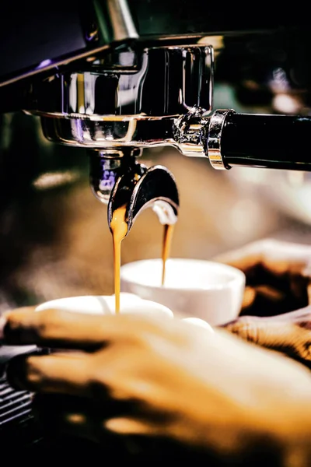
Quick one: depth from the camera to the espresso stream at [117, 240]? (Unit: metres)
0.398

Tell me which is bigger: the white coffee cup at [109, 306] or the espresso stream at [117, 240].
white coffee cup

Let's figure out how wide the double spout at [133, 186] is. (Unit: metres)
0.045

